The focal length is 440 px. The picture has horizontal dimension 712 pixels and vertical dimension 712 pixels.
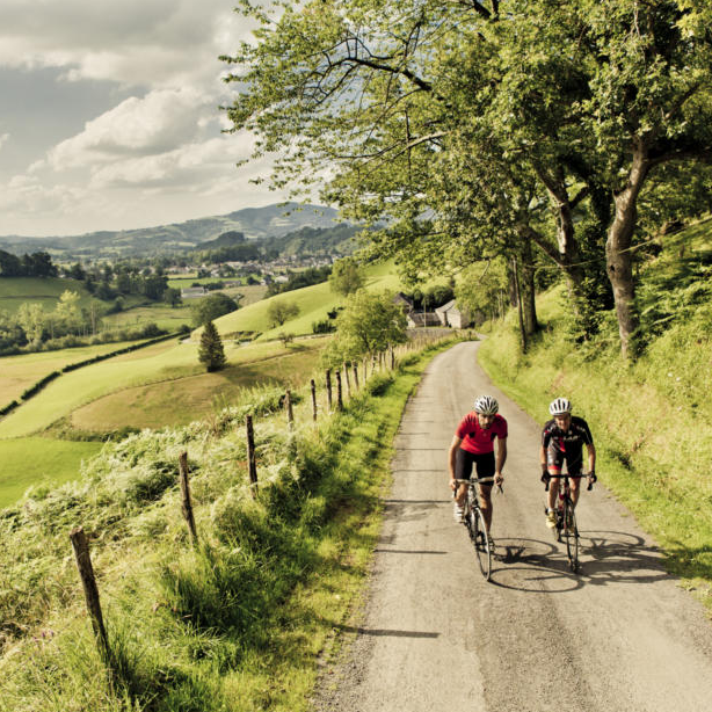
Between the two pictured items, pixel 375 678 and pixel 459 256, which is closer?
pixel 375 678

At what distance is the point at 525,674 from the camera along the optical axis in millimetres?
5038

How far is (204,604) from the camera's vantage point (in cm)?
613

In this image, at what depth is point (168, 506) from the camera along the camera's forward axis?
834cm

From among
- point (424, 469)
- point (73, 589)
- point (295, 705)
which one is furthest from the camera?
point (424, 469)

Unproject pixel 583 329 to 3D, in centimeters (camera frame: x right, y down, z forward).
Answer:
(976, -111, 1879)

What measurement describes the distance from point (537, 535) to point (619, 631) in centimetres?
258

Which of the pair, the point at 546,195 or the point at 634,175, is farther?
the point at 546,195

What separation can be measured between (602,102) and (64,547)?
14.9 metres

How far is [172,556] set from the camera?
6776mm

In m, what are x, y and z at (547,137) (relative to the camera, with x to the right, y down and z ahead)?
(5.72, -6.51, 13.12)

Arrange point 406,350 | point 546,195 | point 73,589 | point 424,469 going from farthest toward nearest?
point 406,350, point 546,195, point 424,469, point 73,589

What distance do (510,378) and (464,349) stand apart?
3184cm

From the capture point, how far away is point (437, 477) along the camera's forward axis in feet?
37.3

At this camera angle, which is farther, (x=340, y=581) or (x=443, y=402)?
(x=443, y=402)

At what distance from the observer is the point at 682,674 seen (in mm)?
4891

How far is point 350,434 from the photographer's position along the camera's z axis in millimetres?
14550

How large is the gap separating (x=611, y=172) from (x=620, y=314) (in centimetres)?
451

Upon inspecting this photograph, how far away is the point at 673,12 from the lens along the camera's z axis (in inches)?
397

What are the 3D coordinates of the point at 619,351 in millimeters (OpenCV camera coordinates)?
(8986, -133, 14927)

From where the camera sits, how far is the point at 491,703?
4694mm

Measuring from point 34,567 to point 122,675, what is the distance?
3.97 metres

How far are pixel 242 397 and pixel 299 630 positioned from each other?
20.0 meters
